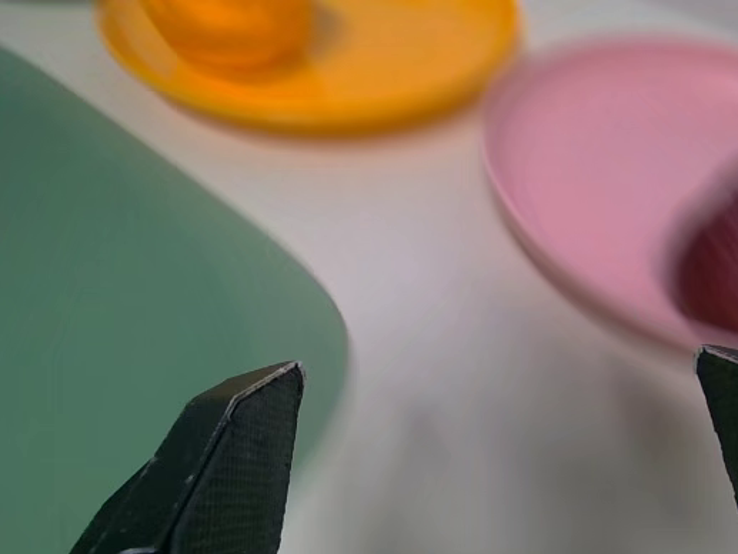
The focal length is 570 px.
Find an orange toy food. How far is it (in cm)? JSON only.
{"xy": [229, 24], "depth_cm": 24.9}
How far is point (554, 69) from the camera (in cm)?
27.1
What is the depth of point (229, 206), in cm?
21.8
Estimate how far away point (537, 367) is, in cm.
18.2
